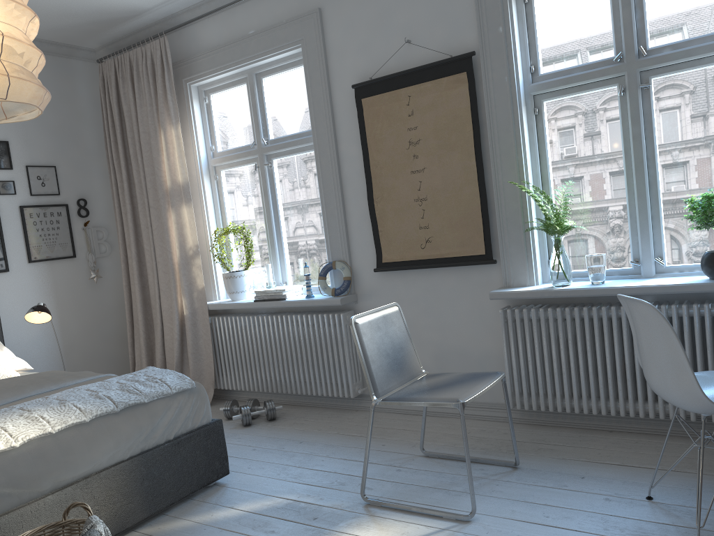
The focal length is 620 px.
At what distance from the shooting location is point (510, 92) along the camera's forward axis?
10.6 ft

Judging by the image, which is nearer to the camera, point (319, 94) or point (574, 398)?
point (574, 398)

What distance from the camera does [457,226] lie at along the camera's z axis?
137 inches

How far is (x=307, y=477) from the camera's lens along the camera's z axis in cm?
301

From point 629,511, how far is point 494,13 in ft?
7.99

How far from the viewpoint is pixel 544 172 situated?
330 cm

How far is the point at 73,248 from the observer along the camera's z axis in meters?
4.77

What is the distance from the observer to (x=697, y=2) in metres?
2.83

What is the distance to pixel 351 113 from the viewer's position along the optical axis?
3794 mm

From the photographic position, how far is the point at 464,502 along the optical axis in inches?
100

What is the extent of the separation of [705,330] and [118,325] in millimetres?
4217

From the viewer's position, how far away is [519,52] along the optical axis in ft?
10.6

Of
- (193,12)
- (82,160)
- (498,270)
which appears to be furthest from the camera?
(82,160)

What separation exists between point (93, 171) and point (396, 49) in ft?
9.08

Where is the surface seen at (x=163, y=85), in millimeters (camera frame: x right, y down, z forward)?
(-1365, -1366, 4361)

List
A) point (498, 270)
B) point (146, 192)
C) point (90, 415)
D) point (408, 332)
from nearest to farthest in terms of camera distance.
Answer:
1. point (90, 415)
2. point (408, 332)
3. point (498, 270)
4. point (146, 192)

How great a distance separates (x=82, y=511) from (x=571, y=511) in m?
1.90

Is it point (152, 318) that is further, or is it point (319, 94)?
point (152, 318)

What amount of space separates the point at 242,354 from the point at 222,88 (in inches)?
75.6

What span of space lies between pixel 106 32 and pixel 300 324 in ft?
8.67

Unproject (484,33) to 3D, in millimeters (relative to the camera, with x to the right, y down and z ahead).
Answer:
(669, -1290, 3252)

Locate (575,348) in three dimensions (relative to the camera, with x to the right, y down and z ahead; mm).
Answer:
(1106, 350, 3128)
